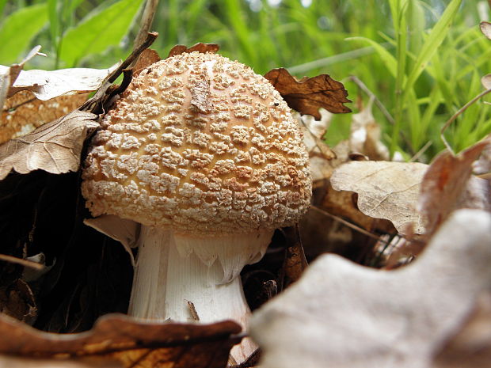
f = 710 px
> Can you estimate how far the mushroom at pixel (198, 183) is from the tan leaf fragment at pixel (59, 81)? Report lengths in centimetres. Leave out the unit.
5.2
> Do you know how wide the mushroom is? Report lengths in centimetres. Leave out the unit.
5.8
> Set the gripper width for the mushroom stem at pixel (195, 278): how wide is it? Report lengths in centimetres. Leave out the unit.
2.9
> So how far away from us is the mushroom stem at pixel (195, 278) in this picture? Report lengths in centimetres. Leave out the unit.
19.4
